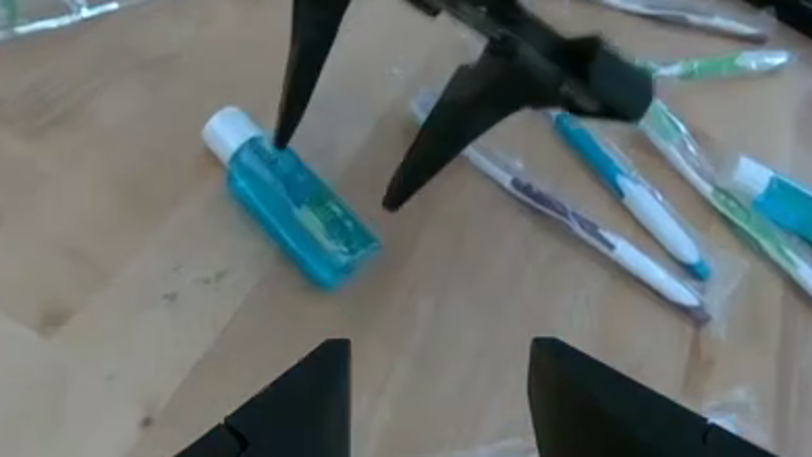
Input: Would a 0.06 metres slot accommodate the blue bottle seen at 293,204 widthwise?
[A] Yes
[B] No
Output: [A] Yes
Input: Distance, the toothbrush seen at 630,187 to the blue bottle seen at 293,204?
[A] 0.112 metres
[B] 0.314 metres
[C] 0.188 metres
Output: [C] 0.188 metres
